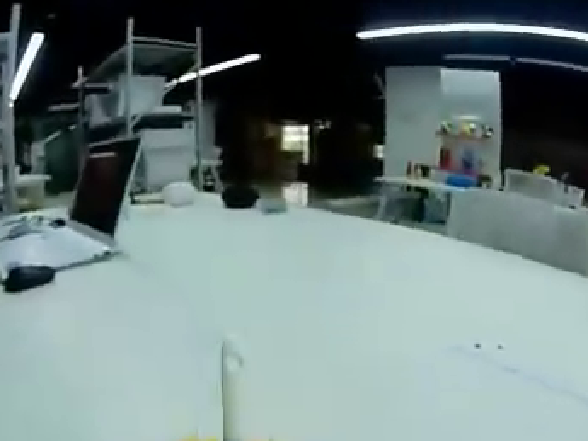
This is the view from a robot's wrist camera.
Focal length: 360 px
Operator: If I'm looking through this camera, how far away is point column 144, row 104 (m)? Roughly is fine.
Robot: about 2.53m
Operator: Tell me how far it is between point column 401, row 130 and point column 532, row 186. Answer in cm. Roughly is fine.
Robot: about 332cm
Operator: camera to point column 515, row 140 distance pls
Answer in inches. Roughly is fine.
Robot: about 171in
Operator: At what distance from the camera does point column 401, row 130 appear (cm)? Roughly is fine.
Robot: about 548cm
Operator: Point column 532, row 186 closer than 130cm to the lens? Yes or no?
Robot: no
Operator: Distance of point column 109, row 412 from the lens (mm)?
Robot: about 241mm
